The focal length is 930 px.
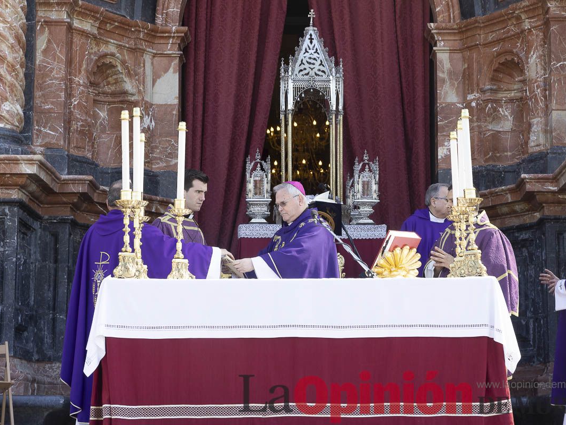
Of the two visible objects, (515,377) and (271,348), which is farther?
(515,377)

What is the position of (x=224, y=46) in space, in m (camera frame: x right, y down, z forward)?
(-0.62, -1.74, 9.75)

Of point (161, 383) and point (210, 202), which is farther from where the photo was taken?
point (210, 202)

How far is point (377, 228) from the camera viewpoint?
820 cm

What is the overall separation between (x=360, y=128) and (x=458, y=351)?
542 centimetres

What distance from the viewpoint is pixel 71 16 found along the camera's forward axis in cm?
880

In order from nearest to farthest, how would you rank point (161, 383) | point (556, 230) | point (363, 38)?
point (161, 383) < point (556, 230) < point (363, 38)

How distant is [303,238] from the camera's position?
5440 millimetres

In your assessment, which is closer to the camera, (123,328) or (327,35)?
(123,328)

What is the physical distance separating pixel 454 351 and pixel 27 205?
439 cm

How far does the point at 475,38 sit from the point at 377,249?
260cm

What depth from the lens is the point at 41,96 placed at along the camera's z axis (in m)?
8.54

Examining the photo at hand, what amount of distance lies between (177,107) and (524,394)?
14.2 feet

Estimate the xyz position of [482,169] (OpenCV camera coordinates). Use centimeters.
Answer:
(195, -42, 906)

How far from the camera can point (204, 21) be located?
978 centimetres

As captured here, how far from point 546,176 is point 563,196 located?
23 centimetres

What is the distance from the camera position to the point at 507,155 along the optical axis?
910cm

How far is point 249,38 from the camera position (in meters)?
9.88

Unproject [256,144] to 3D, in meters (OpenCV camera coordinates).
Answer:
(-0.27, -0.71, 9.64)

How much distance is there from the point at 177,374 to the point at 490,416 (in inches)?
59.6

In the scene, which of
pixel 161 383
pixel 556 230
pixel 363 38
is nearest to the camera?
pixel 161 383

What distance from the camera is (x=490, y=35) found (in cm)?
919

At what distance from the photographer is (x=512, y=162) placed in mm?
9058
